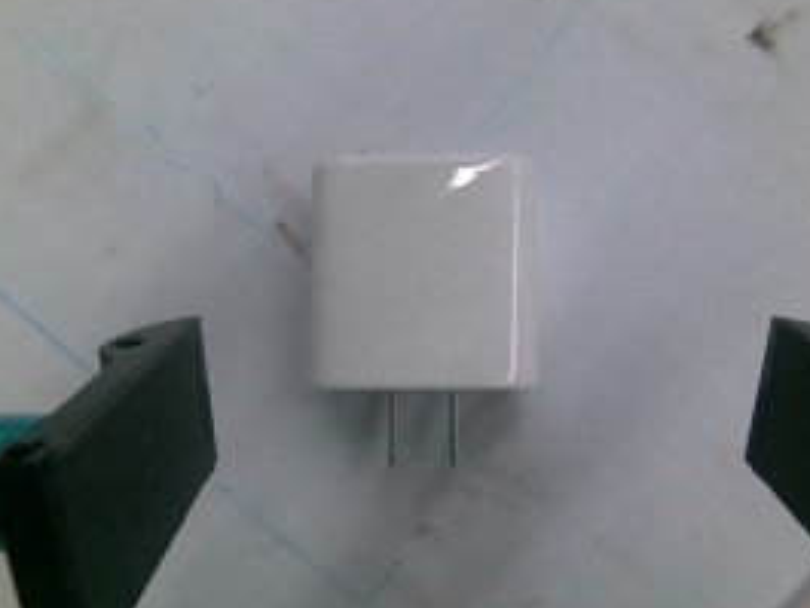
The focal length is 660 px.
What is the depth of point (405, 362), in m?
0.13
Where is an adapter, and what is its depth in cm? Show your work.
Location: (423, 245)
Endpoints: (313, 310), (533, 310)
Size in pixels = 533 − 313 = 220 px
True size ≈ 4.4 cm
Depth = focal length × true size ÷ size in pixels = 660 × 4.4 ÷ 220 = 13.2 cm
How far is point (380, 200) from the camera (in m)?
0.14
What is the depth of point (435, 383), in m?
0.13
